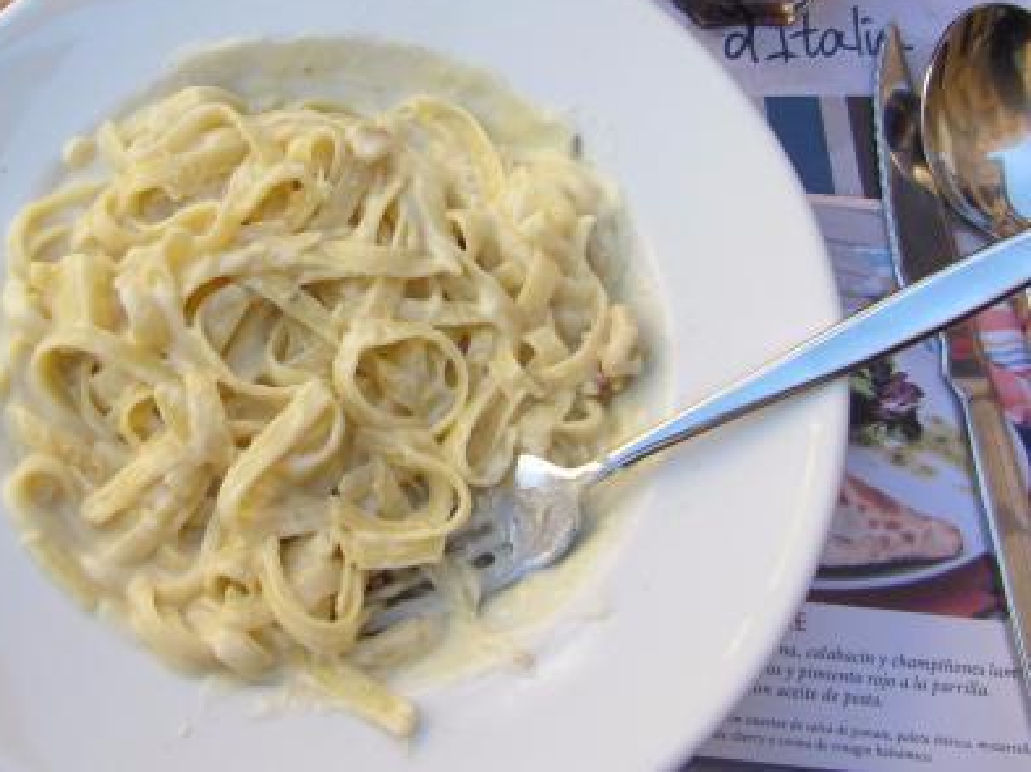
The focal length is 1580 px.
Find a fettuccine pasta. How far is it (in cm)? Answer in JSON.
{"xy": [291, 370], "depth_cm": 40.5}
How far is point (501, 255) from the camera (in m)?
0.415
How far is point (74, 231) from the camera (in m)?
0.405
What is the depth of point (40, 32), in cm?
41.0
